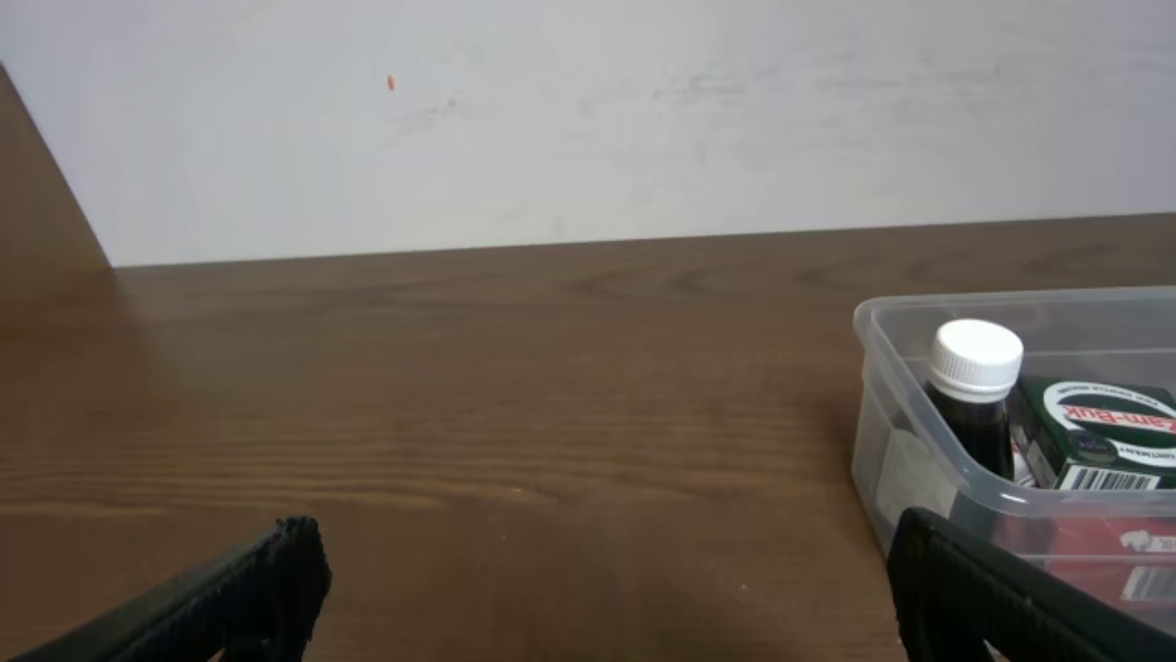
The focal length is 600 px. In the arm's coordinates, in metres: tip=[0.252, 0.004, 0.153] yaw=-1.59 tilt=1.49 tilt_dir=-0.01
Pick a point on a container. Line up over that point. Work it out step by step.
Container: pixel (1096, 333)
Where the gripper would land: below the image
Error right in the image ≈ 0.246 m
Error up in the image ≈ 0.190 m
Image right, in the arm's axes = (cos(yaw), sin(yaw)) = (cos(-1.59), sin(-1.59)) = (-0.019, -1.000)
Image up, in the arm's axes = (-sin(yaw), cos(yaw)) = (1.000, -0.019)
Move = error right × image right + error up × image up = 0.246 × (-0.019, -1.000) + 0.190 × (1.000, -0.019) = (0.185, -0.250) m
New position = tip + move = (0.252, 0.004) + (0.185, -0.250) = (0.437, -0.246) m
Length of the move = √(0.185² + (-0.250)²) = 0.311 m
Lined up before moving (within 0.02 m)? 0.311 ≥ 0.02, so no
